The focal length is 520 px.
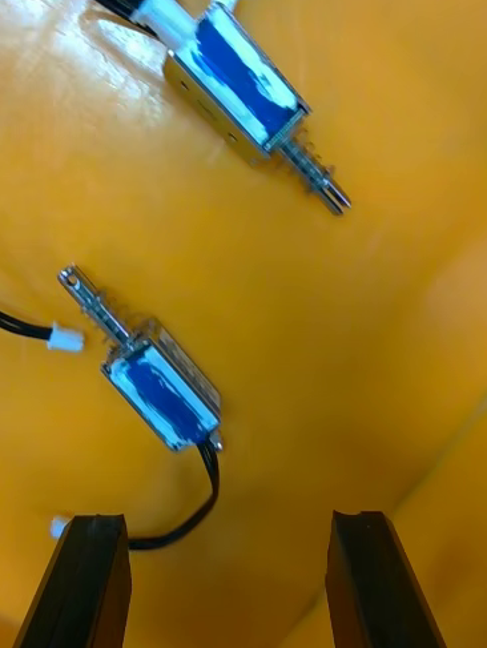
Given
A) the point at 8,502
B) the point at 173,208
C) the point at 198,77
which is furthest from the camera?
the point at 8,502

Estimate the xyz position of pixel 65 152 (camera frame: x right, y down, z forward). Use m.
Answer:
(-0.042, -0.041, 0.120)

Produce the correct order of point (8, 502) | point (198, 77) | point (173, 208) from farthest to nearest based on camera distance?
point (8, 502), point (173, 208), point (198, 77)

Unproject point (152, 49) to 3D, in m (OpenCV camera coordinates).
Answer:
(-0.021, -0.063, 0.115)

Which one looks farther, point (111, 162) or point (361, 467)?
point (361, 467)

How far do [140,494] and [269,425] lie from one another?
0.141 ft

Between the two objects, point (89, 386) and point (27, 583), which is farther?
point (27, 583)

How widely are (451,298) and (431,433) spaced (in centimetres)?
4.2

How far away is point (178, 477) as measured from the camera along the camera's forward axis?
0.507ft

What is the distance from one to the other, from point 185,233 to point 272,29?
5.2cm

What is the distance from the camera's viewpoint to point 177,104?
0.391 feet

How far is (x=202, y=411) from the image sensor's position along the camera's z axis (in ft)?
0.430

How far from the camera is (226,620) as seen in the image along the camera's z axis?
17.5cm

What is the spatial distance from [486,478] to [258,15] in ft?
0.438

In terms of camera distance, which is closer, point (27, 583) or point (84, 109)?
point (84, 109)

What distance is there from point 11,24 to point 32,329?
0.071 meters

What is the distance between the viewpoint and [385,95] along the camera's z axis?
0.408 feet

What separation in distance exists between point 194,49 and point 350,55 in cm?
4.0

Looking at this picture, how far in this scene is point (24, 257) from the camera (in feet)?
0.419

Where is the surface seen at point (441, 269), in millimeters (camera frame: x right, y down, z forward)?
(53, -15, 141)

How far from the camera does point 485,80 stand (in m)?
0.126

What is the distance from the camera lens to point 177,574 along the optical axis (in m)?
0.166

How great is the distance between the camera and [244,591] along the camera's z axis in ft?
0.563
